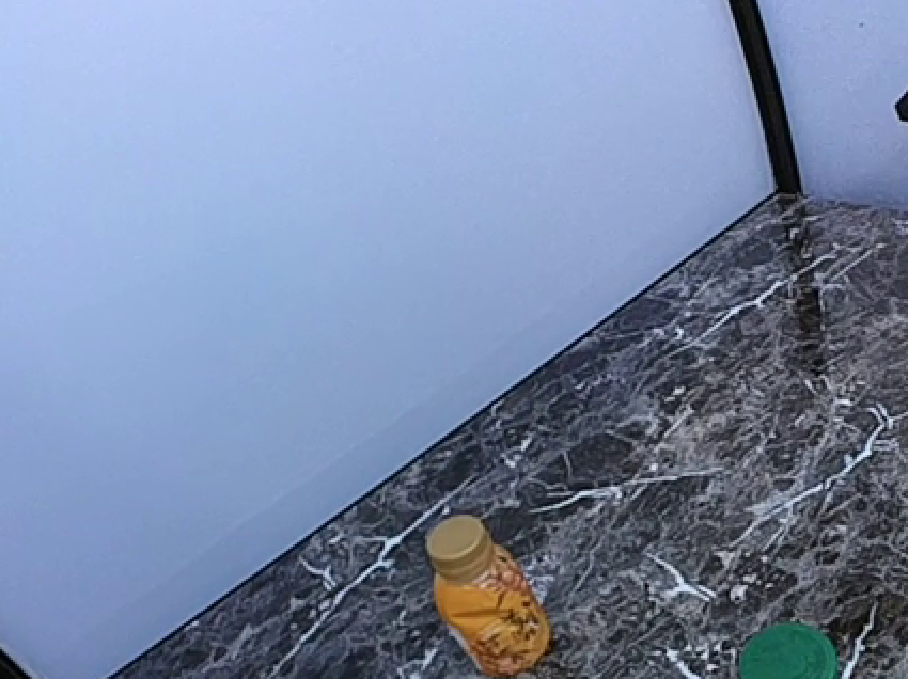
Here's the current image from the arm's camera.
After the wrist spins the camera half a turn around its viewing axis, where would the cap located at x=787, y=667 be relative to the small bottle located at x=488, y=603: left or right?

left

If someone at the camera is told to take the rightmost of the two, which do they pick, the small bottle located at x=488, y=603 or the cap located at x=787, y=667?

the cap

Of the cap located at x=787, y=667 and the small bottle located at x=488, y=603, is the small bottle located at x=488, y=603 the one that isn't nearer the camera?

yes

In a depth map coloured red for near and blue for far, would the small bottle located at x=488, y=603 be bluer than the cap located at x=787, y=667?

yes

